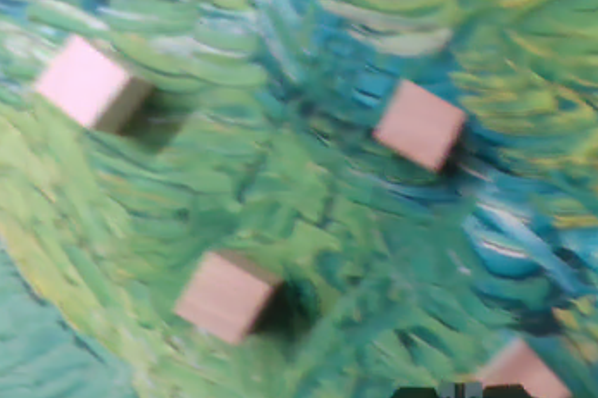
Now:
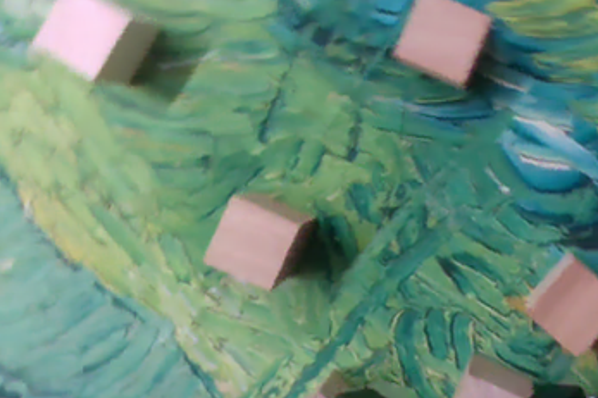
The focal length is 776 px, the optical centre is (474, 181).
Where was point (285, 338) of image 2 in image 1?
[239, 393]
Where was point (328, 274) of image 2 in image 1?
[288, 335]
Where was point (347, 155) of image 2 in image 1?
[319, 223]
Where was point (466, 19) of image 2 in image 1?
[443, 110]
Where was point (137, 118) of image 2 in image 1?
[121, 166]
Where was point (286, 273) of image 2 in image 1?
[250, 329]
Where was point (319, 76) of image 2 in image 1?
[300, 146]
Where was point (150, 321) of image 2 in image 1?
[109, 363]
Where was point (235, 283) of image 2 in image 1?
[197, 334]
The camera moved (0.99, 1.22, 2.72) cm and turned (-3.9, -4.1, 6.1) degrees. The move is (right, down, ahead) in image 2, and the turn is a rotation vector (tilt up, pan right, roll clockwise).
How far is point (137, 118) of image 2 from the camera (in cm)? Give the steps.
Match in image 1: (121, 166)
Lens distortion: small
With the camera's turn undone = (121, 166) rotated by (3.9, 4.1, -6.1) degrees = (183, 148)
Parallax in x = 183 − 137 = 46 px
Pixels from centre = 183 − 474 = -291 px
Depth = (focal length × move right − pixels from centre × move ahead) ÷ parallax = (776 × 0.99 − (-291) × 2.72) ÷ 46 = (768.24 − (-791.52)) ÷ 46 = 1559.76 ÷ 46 = 33.9 cm
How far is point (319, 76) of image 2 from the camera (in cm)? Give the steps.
Match in image 1: (300, 146)
Lens distortion: small
With the camera's turn undone = (300, 146) rotated by (3.9, 4.1, -6.1) degrees = (351, 109)
Parallax in y = 109 − 76 = 33 px
Pixels from centre = 109 − 181 = -72 px
Depth = (focal length × move down − pixels from centre × move ahead) ÷ parallax = (776 × 1.22 − (-72) × 2.72) ÷ 33 = (946.72 − (-195.84)) ÷ 33 = 1142.56 ÷ 33 = 34.6 cm
